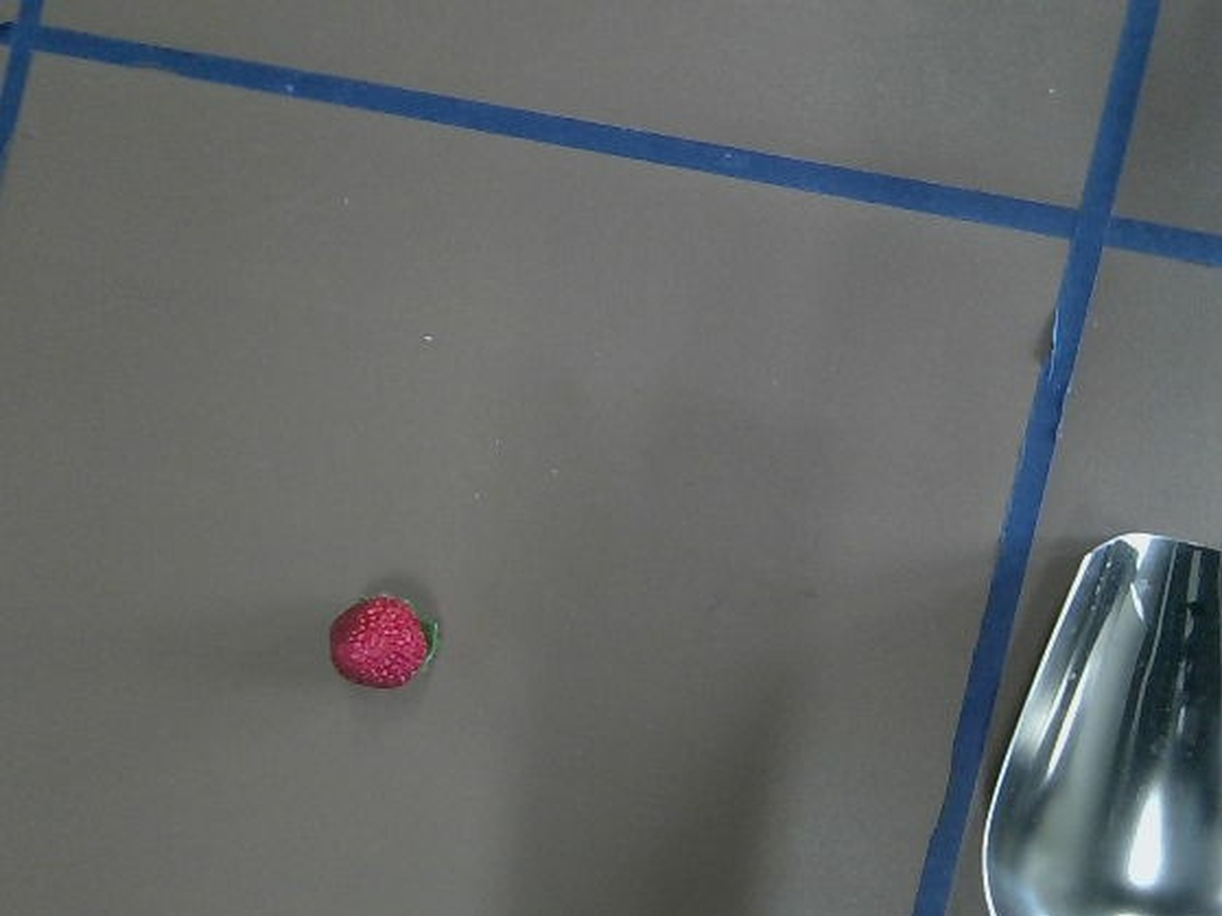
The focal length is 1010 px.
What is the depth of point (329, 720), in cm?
36.4
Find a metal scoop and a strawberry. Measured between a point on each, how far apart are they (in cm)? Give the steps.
Metal scoop: pixel (1159, 812), depth: about 30.9 cm
Strawberry: pixel (383, 639), depth: about 33.7 cm
Gap in the image plane: about 25.1 cm
Depth gap = 33.7 - 30.9 = 2.8 cm
Straight-line distance = sqrt(gap in the image plane^2 + depth gap^2) = sqrt(25.1^2 + 2.8^2) = 25.3 cm
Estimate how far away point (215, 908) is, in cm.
36.8
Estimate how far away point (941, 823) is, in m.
0.335
